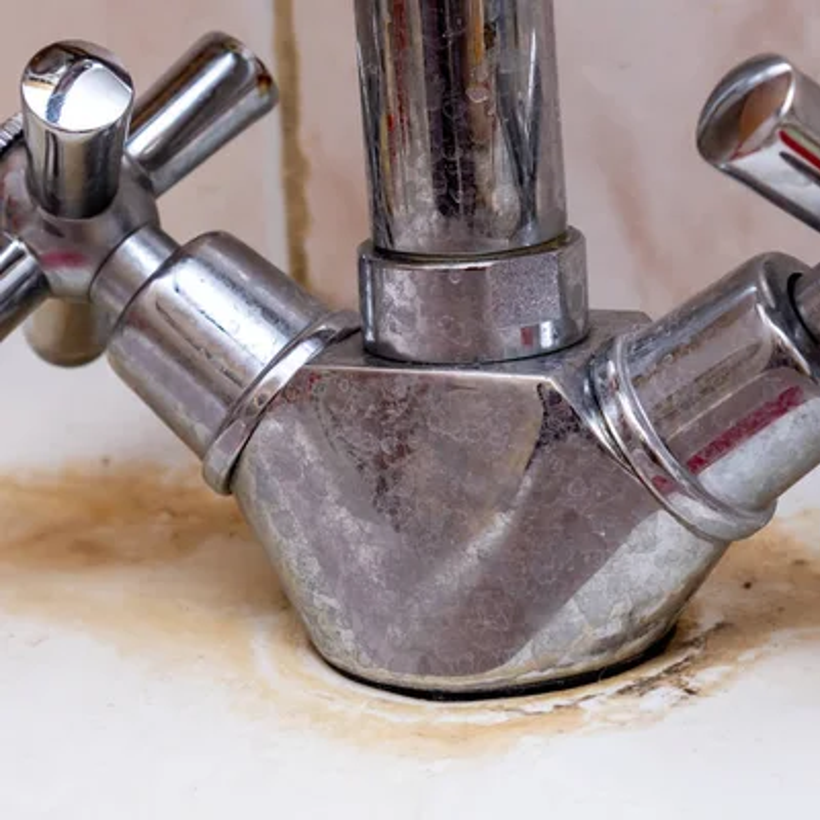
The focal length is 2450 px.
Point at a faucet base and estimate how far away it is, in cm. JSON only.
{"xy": [466, 523], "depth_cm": 29.8}
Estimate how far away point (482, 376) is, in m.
0.294
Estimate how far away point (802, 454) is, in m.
0.297
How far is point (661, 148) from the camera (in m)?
0.383
